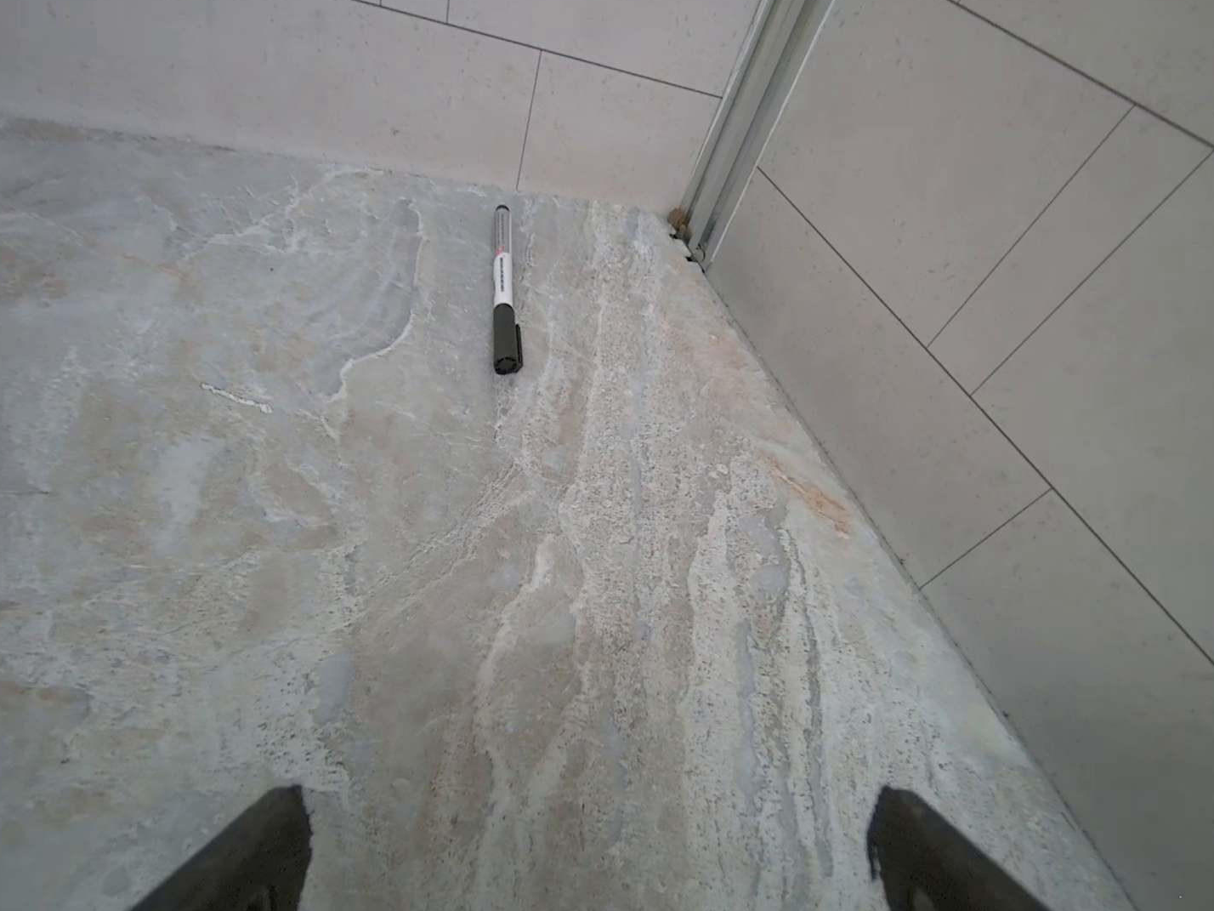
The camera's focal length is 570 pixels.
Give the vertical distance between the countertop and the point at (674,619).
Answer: Roughly 0.0 centimetres.
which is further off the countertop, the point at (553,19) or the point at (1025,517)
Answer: The point at (553,19).
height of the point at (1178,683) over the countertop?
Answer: Roughly 3.1 centimetres.
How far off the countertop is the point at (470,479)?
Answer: Roughly 0.0 centimetres.
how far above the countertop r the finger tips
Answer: Roughly 7.9 centimetres.
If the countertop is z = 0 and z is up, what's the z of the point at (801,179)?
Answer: Roughly 6.6 centimetres.
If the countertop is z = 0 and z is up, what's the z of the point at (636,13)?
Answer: Roughly 10.9 centimetres.
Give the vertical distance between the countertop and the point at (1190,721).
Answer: Roughly 2.5 centimetres.
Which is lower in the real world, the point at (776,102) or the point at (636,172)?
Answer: The point at (636,172).
